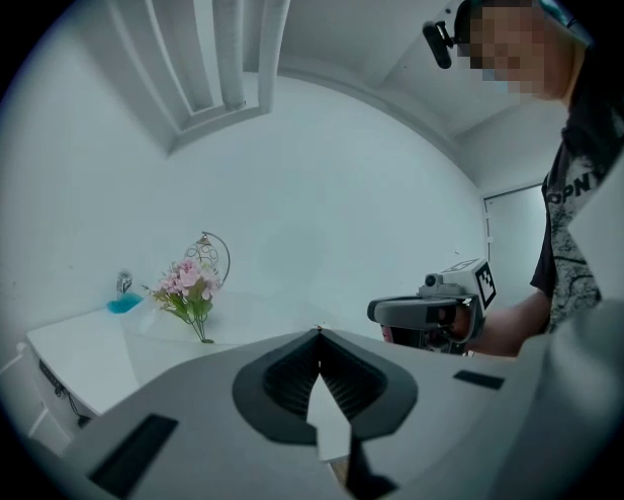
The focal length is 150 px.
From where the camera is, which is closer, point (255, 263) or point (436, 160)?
point (255, 263)

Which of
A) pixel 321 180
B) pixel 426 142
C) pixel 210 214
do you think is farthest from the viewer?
pixel 426 142

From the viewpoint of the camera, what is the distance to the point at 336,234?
81.7 cm

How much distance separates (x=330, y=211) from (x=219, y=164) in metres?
0.659

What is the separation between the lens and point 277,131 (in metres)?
0.785

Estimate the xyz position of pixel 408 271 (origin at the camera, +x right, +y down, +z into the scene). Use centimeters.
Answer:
(64.7, 14.5, 91.8)

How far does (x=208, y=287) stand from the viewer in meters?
0.268

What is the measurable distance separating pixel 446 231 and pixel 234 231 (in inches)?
62.86

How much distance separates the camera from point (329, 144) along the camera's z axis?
855 mm

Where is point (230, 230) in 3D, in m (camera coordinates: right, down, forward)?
(-0.397, -0.097, 0.690)

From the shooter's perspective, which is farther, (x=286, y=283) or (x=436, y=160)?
(x=436, y=160)

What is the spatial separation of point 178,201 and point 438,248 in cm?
177.1

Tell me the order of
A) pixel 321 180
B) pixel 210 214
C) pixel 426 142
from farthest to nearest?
1. pixel 426 142
2. pixel 321 180
3. pixel 210 214

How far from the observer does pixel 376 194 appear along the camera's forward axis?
35.58 inches

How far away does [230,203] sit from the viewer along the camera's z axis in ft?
2.290

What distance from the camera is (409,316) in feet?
0.421

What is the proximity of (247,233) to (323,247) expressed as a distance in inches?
15.28

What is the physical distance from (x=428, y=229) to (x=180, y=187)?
1.646 metres

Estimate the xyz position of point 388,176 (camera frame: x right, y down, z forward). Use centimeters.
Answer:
(53.6, -52.0, 94.5)

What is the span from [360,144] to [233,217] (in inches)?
37.21

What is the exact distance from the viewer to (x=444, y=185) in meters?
1.121

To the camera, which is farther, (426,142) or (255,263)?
(426,142)

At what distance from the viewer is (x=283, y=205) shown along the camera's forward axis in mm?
761
